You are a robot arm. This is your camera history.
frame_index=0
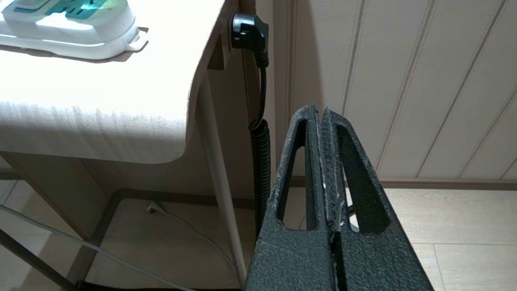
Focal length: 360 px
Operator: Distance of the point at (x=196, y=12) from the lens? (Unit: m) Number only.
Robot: 0.291
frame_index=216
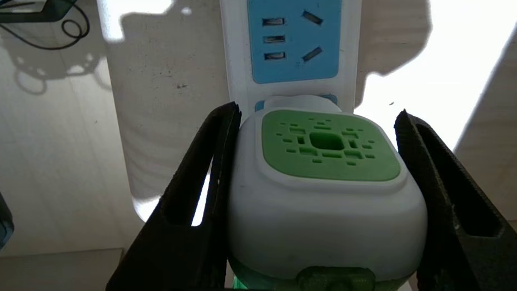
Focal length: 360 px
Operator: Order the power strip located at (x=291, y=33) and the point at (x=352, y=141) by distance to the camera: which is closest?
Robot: point at (x=352, y=141)
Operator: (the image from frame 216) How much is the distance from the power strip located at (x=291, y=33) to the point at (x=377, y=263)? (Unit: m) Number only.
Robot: 0.090
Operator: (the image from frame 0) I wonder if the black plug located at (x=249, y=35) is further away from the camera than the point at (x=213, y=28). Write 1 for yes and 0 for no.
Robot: 1
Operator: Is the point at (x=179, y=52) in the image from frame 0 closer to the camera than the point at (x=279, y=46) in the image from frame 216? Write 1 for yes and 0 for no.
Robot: 0
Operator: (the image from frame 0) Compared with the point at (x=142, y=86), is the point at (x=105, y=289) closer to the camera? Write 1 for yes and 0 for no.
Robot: 0
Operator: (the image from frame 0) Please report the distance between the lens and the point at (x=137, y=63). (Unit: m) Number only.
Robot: 0.256
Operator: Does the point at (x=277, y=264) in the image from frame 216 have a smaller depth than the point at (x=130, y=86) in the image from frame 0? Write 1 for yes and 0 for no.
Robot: 1
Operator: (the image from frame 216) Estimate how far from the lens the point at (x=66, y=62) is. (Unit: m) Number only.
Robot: 0.997
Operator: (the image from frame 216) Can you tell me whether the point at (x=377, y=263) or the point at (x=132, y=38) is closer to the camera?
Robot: point at (x=377, y=263)
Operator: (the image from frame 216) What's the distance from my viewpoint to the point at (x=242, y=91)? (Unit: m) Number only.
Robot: 0.145
